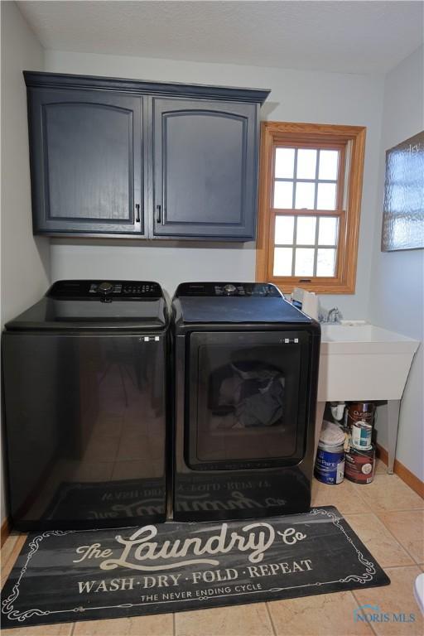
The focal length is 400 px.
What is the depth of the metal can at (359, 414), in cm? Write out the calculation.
Opposite edges: (346, 414), (375, 414)
True size ≈ 17.7 cm
Apparent size = 375 - 346 = 29 px
Depth = focal length · true size / apparent size = 400 · 17.7 / 29 = 244.1 cm
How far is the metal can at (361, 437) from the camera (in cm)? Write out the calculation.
Opposite edges: (361, 420), (361, 450)
True size ≈ 18.0 cm
Apparent size = 450 - 420 = 30 px
Depth = focal length · true size / apparent size = 400 · 18.0 / 30 = 240.0 cm
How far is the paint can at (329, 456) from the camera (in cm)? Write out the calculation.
Opposite edges: (333, 422), (328, 484)
True size ≈ 36.8 cm
Apparent size = √((333 - 328)² + (484 - 422)²) = 62 px
Depth = focal length · true size / apparent size = 400 · 36.8 / 62 = 237.4 cm
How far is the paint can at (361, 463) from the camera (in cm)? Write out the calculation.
Opposite edges: (360, 450), (360, 484)
True size ≈ 20.2 cm
Apparent size = 484 - 450 = 34 px
Depth = focal length · true size / apparent size = 400 · 20.2 / 34 = 237.6 cm
